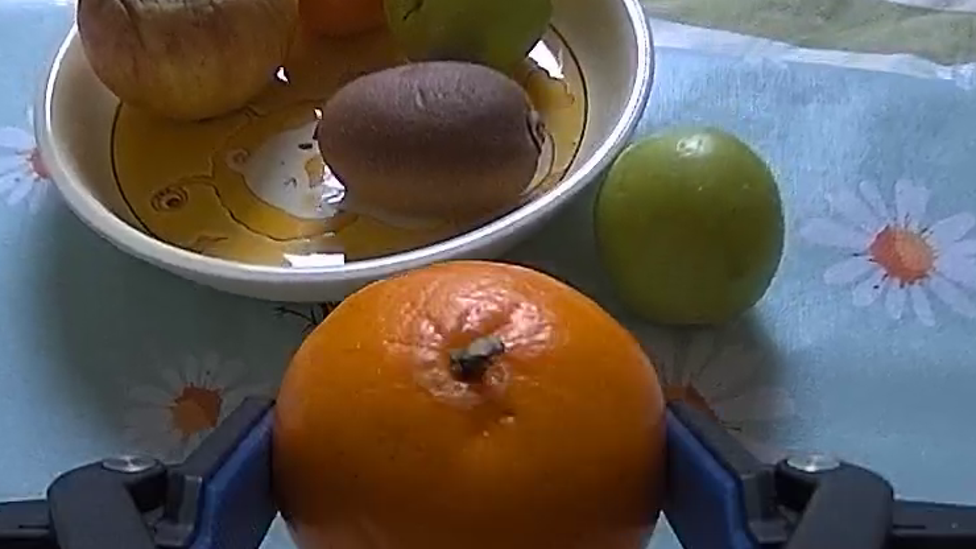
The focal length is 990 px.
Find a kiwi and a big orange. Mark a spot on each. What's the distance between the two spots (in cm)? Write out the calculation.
Kiwi: pixel (417, 137), depth ≈ 27.9 cm
Big orange: pixel (467, 422), depth ≈ 11.2 cm
Gap across the image ≈ 4.3 cm
Depth gap = 27.9 - 11.2 = 16.7 cm
Total distance = √(gap across the image² + depth gap²) = √(4.3² + 16.7²) = 17.2 cm
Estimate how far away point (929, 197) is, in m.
0.30
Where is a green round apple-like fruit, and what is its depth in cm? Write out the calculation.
Location: (687, 209)
Edge pixels: (689, 128), (689, 325)
Apparent size = 325 - 128 = 197 px
Physical size ≈ 5.2 cm
Depth = focal length × physical size / apparent size = 990 × 5.2 / 197 = 26.1 cm
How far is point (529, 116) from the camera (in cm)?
28.5
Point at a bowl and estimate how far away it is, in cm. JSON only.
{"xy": [226, 202], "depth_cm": 30.5}
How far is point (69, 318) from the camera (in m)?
0.28
